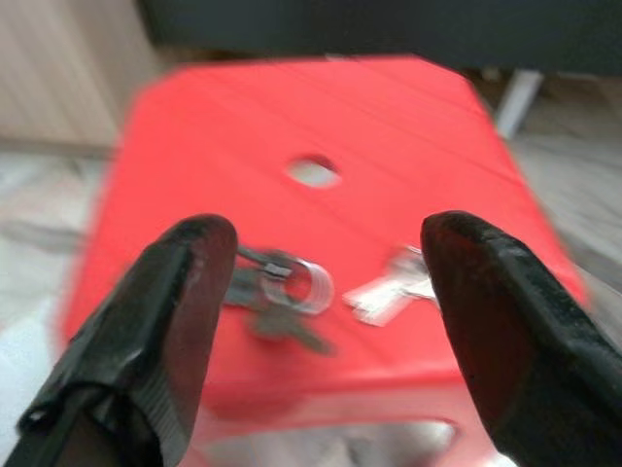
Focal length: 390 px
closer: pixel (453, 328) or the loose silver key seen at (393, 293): pixel (453, 328)
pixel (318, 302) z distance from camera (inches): 7.5
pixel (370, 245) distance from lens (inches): 8.4
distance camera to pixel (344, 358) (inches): 7.0
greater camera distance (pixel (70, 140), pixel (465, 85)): pixel (70, 140)
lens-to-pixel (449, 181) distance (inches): 9.6
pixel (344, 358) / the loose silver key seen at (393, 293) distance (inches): 1.6
